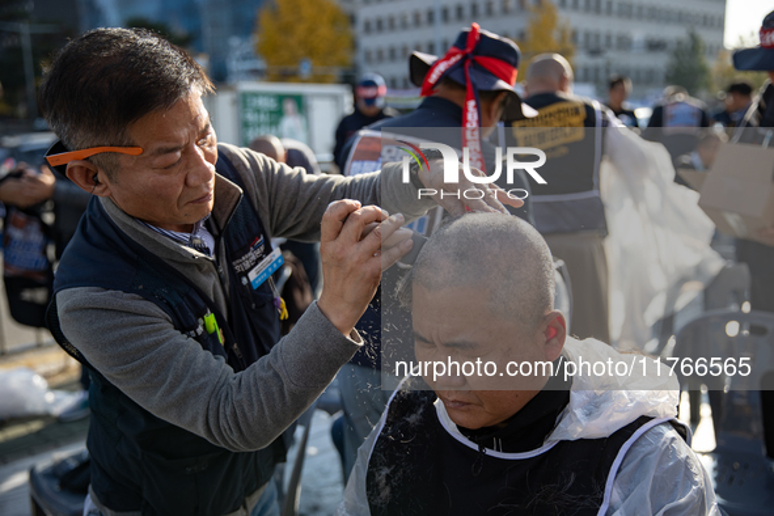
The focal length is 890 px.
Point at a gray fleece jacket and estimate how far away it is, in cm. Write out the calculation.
Position in the image: (182, 359)
Opposite edges: (135, 401), (397, 165)
Size in the image = √((397 - 135)² + (401 - 165)²) = 353 px
True size ≈ 59.2 cm
Depth = focal length × true size / size in the image = 890 × 59.2 / 353 = 149.3 cm
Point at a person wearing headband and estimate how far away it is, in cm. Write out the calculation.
Position in the image: (456, 126)
Opposite edges: (346, 476), (487, 32)
Size in the image = √((487 - 346)² + (476 - 32)²) = 466 px
True size ≈ 115.5 cm
Depth = focal length × true size / size in the image = 890 × 115.5 / 466 = 220.6 cm
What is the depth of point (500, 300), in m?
1.393
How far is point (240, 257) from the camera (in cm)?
170.4
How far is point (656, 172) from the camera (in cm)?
270.1
